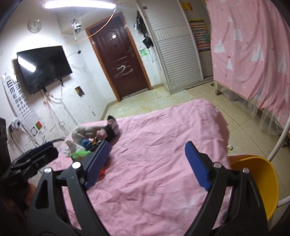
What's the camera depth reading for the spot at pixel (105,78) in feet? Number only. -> 8.0
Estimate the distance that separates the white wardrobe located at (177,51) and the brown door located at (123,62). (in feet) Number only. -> 4.1
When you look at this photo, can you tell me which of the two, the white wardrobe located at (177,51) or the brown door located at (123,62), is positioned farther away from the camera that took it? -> brown door
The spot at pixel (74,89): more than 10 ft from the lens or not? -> no
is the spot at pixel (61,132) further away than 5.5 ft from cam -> no
